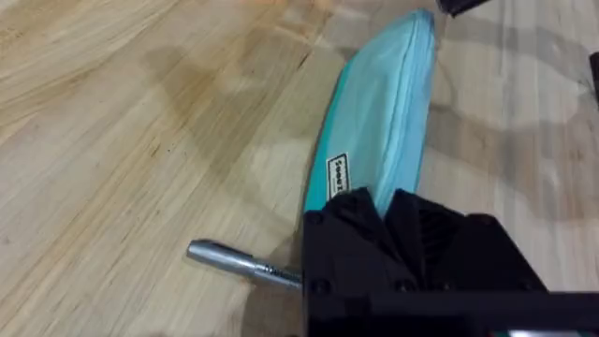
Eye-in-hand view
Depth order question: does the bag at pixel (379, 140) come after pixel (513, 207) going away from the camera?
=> No.
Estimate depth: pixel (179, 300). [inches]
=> Close to 8.2 in.
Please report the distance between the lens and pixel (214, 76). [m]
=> Estimated at 0.304 m.
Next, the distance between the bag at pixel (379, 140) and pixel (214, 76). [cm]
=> Just about 16.9 cm.
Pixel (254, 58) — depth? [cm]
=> Maybe 33.0 cm.
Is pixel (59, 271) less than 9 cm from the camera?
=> No.
